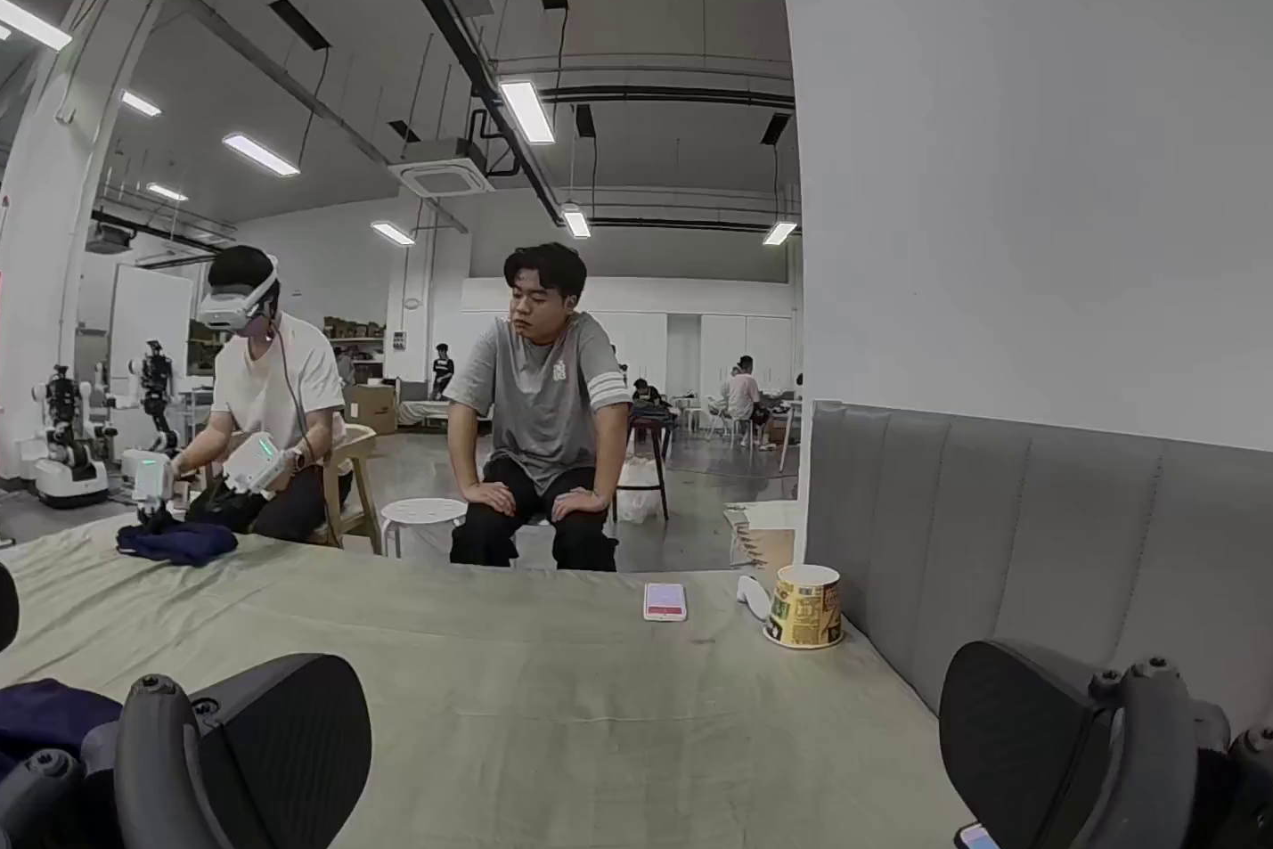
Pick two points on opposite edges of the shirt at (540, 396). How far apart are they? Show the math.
True size ~ 51.2 cm
Opposite edges: (496, 455), (597, 322)
Apparent size = sqrt((597 - 496)**2 + (455 - 322)**2) = 167 px
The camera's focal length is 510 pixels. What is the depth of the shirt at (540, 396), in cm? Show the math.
Depth = focal length * true size / apparent size = 510 * 51.2 / 167 = 156.4 cm
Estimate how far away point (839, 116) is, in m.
1.107
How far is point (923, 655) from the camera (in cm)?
55.4
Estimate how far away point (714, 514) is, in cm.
362.1
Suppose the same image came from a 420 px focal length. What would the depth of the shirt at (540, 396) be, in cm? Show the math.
Depth = focal length * true size / apparent size = 420 * 51.2 / 167 = 128.8 cm
